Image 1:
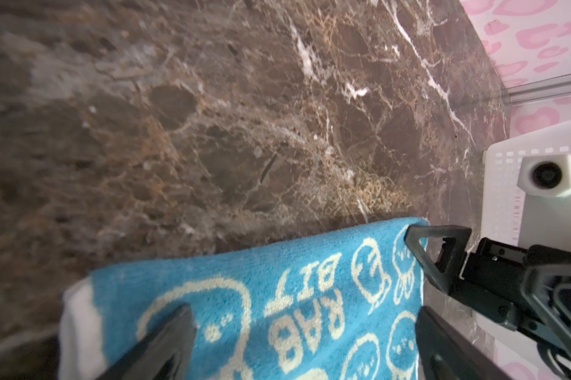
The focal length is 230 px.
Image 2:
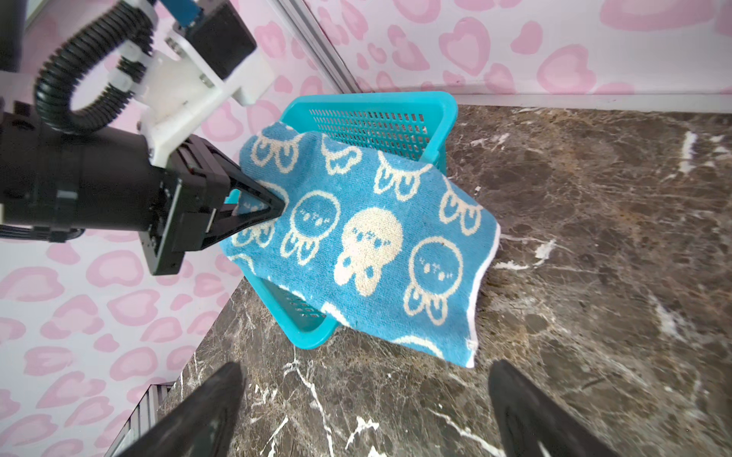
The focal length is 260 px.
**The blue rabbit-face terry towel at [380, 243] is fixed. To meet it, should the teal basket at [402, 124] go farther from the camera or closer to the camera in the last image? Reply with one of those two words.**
closer

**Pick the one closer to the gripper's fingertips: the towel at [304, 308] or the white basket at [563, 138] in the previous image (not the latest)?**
the towel

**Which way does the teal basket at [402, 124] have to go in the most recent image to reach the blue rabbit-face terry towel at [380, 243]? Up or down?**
down

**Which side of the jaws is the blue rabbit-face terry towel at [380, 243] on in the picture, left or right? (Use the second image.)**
right

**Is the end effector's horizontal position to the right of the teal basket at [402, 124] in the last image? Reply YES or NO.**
NO

